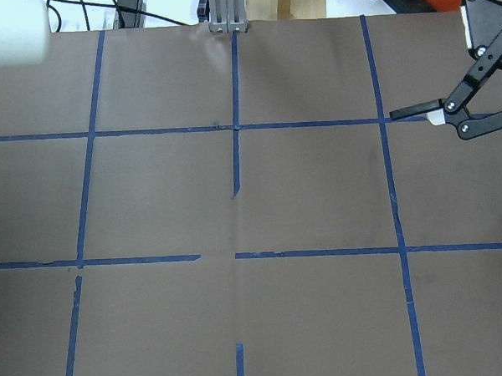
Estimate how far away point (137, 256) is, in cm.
89.3
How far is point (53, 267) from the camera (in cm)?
89.4
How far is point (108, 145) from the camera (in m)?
0.982
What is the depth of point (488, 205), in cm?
89.6
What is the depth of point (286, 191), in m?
0.924
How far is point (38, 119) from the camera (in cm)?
100.9
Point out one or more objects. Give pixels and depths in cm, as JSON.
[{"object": "wooden mug tree stand", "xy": [286, 2], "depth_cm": 116.9}]
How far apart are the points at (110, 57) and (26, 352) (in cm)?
55.3
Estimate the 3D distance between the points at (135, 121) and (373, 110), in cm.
40.4
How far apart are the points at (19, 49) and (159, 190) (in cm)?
45.8
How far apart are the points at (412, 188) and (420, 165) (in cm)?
4.8
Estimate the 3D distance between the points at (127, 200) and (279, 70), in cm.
36.1
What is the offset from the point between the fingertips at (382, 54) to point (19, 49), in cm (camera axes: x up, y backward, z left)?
2.1, -4.8, 29.1
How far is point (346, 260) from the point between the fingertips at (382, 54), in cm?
45.6
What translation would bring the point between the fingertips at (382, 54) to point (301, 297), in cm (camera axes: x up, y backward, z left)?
-20.7, -41.0, 0.8
